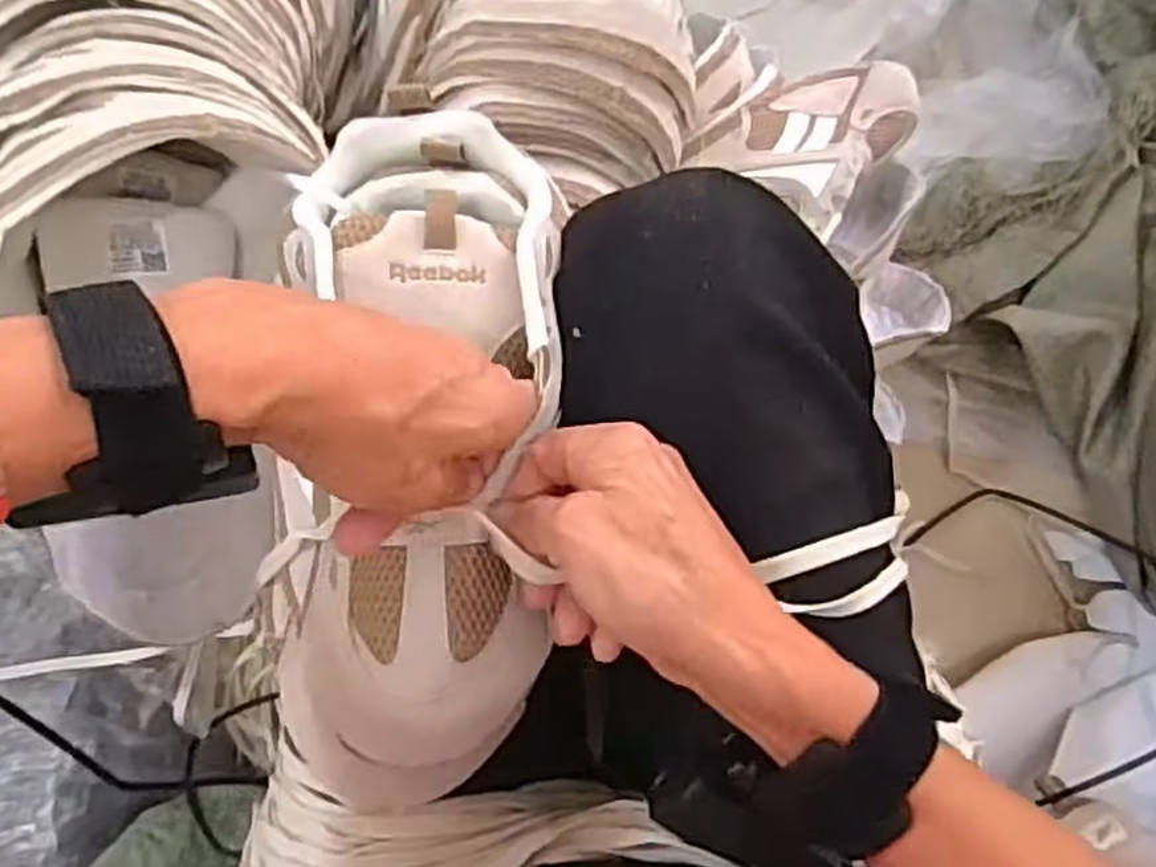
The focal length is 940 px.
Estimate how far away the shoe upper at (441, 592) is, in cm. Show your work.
Endpoints: (419, 112), (401, 806)
True span ≈ 26.6 cm
Span in pixels = √((419 − 401)² + (806 − 112)²) = 694 px
Distance = focal length × true span / span in pixels = 940 × 26.6 / 694 = 36.0 cm
